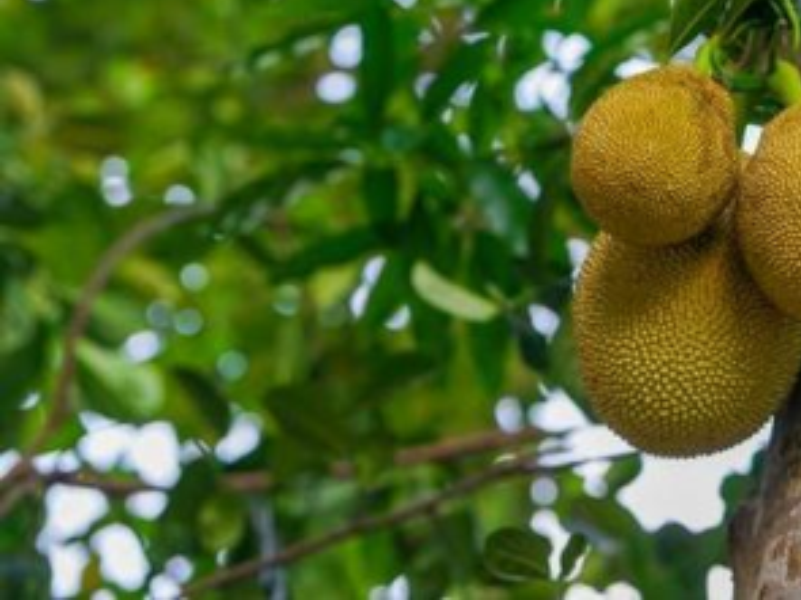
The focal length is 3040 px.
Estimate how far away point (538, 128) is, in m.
4.36
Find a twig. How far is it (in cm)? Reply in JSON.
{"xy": [335, 468], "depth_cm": 451.2}
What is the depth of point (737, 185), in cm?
297.0
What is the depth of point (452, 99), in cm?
432.7
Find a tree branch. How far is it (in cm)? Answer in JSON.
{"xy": [384, 519], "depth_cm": 417.7}
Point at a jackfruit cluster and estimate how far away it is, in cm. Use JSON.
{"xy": [729, 253], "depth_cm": 298.8}
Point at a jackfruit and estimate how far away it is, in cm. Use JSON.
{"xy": [682, 343], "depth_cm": 291.2}
